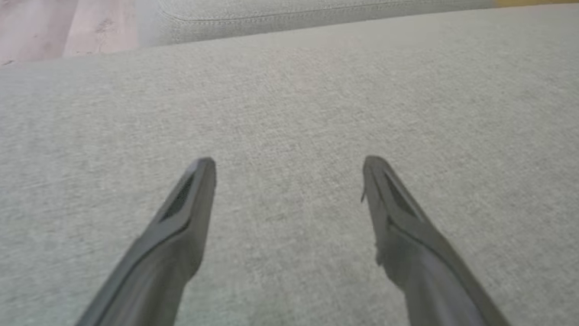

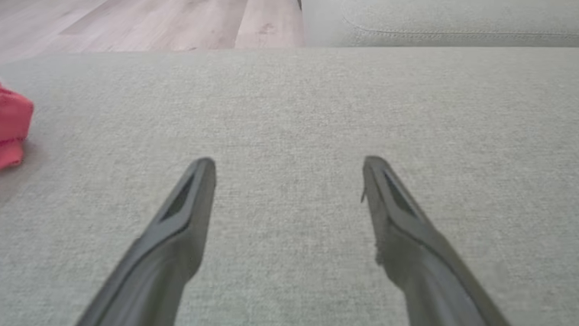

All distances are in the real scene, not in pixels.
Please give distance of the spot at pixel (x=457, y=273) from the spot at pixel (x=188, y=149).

Just about 19.3 cm.

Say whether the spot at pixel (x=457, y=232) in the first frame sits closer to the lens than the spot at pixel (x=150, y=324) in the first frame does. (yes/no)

No.

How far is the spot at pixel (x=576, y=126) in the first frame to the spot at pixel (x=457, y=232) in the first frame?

Roughly 11.0 cm.

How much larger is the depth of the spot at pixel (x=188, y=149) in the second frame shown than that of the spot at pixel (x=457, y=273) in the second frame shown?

Something like 16.6 cm.

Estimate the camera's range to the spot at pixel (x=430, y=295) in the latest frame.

Depth: 7.0 cm.

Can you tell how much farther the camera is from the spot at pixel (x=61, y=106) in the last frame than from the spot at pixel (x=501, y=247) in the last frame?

The spot at pixel (x=61, y=106) in the last frame is 11.5 cm farther back.

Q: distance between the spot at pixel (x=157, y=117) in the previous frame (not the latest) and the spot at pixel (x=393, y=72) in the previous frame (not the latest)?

Around 14.5 cm.

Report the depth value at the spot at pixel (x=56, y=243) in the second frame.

I'd say 18.1 cm.

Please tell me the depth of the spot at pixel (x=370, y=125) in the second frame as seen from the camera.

Looks like 25.1 cm.

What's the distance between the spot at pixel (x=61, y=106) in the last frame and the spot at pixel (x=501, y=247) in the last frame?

Straight line: 31.3 cm.

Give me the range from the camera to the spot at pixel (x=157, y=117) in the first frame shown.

Somewhere near 19.3 cm.

